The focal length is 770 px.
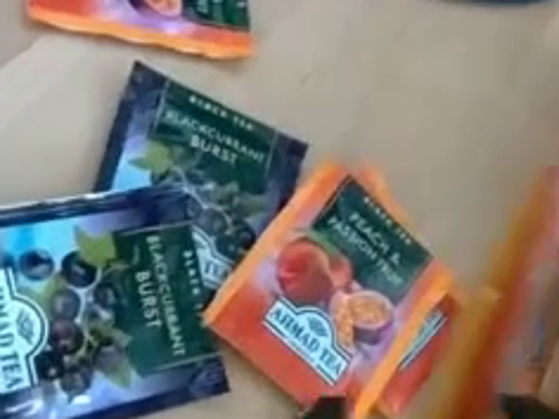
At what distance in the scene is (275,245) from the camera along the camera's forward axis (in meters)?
0.262

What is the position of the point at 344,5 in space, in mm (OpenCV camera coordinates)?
(27, -82, 323)

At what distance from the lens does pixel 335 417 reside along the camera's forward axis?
9.3 centimetres

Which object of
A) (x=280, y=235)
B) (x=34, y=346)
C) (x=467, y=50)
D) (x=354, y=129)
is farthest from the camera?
(x=467, y=50)

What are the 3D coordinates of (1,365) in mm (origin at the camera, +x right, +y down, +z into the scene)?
(-74, 42, 207)

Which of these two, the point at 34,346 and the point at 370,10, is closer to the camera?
the point at 34,346

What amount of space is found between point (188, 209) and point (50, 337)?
0.200ft

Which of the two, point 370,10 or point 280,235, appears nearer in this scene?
point 280,235

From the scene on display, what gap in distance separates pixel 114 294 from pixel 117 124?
0.188ft

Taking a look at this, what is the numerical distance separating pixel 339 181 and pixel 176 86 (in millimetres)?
66

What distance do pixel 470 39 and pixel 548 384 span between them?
17.8 cm

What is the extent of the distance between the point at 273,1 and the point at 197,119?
2.68 inches

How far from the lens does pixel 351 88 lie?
1.009 feet

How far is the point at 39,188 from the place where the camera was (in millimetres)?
233

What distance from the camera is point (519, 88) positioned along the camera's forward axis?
36.0 cm

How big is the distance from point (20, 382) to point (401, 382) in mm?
127

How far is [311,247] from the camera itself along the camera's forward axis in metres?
0.268

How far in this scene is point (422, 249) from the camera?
0.289m

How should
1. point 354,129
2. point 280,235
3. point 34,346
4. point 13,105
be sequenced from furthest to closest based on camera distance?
point 354,129
point 280,235
point 13,105
point 34,346

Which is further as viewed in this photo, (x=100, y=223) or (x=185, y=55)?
(x=185, y=55)

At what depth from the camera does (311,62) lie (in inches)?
11.94

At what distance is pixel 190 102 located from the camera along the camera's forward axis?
26.7 centimetres

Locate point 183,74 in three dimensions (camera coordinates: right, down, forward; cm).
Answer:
(-3.2, -4.5, 27.3)
